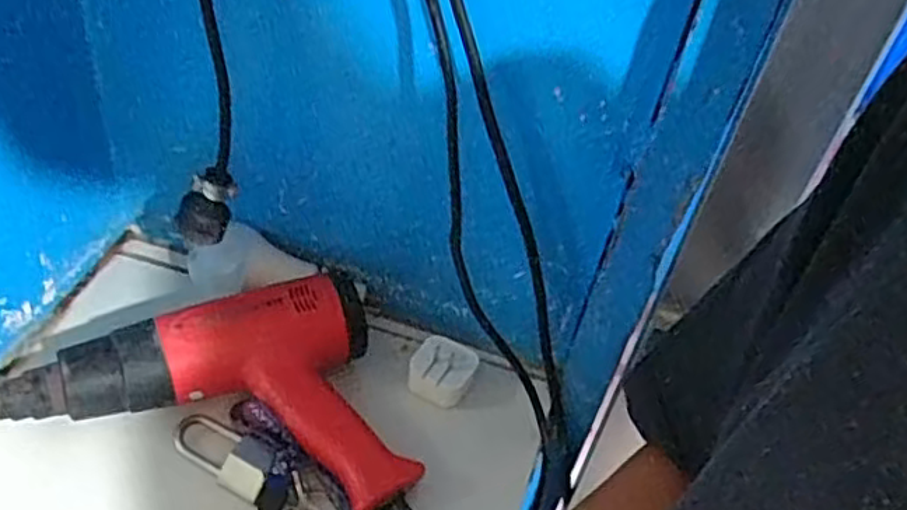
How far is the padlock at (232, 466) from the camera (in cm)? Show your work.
Endpoints: (178, 424), (265, 481)
True size ~ 7.4 cm
Size in pixels = sqrt((265 - 178)**2 + (481 - 424)**2) = 104 px
Focal length ~ 830 px
Distance = focal length * true size / size in pixels = 830 * 7.4 / 104 = 59.1 cm
